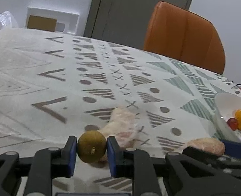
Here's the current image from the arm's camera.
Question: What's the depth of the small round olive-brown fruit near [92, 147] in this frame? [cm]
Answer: 13.4 cm

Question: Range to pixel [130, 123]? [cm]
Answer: 22.9 cm

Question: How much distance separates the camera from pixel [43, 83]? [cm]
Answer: 25.8 cm

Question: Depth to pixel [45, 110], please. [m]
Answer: 0.215 m

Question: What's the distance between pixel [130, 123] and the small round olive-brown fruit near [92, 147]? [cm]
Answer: 9.9 cm

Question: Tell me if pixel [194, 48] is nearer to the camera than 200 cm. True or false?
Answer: true

